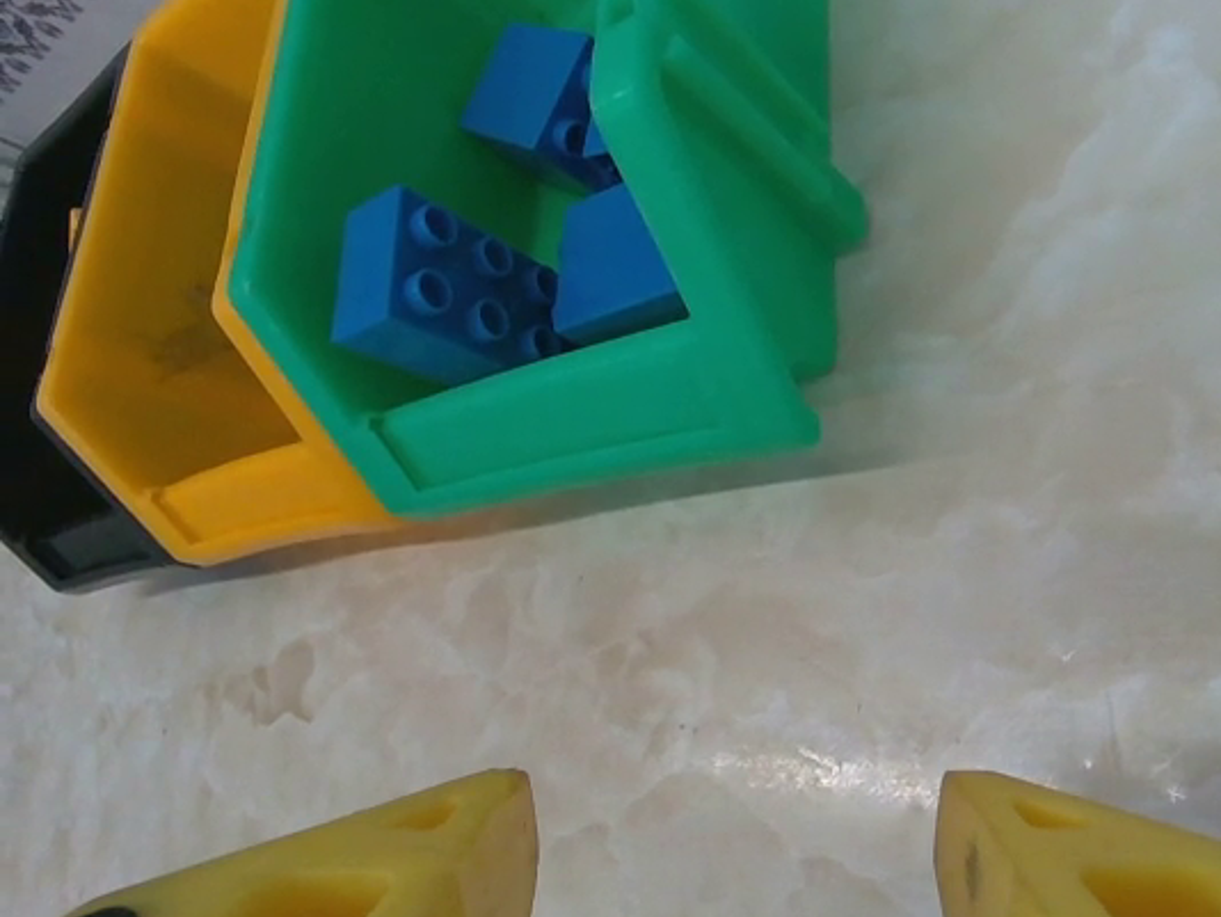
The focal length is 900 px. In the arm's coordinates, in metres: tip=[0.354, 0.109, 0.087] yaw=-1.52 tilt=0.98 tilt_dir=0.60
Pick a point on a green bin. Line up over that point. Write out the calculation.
Green bin: pixel (572, 410)
Where the gripper would land: (1016, 805)
Offset right in the image ~ -0.066 m
Offset up in the image ~ 0.075 m
Image right, in the arm's axes = (cos(yaw), sin(yaw)) = (cos(-1.52), sin(-1.52)) = (0.051, -0.999)
Image up, in the arm's axes = (-sin(yaw), cos(yaw)) = (0.999, 0.051)
Move = offset right * image right + offset up * image up = -0.066 * (0.051, -0.999) + 0.075 * (0.999, 0.051) = (0.072, 0.070) m
Target = tip + move = (0.354, 0.109) + (0.072, 0.070) = (0.426, 0.179) m
Length of the move = sqrt(0.072**2 + 0.070**2) = 0.100 m
Lined up before moving (within 0.02 m)? 0.100 >= 0.02, so no
